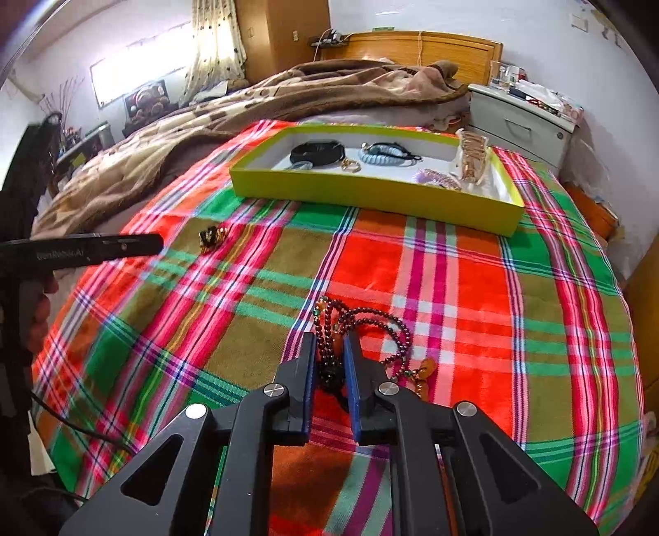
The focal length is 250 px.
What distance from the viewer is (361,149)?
28.2 cm

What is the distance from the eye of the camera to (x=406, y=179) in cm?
24.4

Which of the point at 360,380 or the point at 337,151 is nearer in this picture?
the point at 360,380

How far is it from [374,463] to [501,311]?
12.2 centimetres

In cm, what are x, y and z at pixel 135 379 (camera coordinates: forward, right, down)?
(12.3, -12.9, 6.9)

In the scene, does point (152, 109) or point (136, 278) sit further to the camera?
point (152, 109)

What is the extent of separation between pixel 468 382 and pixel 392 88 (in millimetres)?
1132

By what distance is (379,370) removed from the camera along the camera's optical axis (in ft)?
0.29

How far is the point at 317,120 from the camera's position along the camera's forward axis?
53.3 centimetres

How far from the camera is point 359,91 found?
0.58m

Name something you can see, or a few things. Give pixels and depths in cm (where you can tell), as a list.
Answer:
- plaid cloth (433, 268): 16.7 cm
- dark red bead necklace (363, 325)
- yellow box (508, 220): 17.0 cm

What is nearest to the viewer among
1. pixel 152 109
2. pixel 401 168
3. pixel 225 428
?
pixel 225 428

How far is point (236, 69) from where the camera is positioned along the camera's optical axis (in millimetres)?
1770

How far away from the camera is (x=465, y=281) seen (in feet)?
0.52

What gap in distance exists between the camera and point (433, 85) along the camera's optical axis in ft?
2.12

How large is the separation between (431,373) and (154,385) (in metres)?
0.17

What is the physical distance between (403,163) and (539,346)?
24.2cm

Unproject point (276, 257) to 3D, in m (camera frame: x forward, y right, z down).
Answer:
(0.185, -0.038, -0.014)
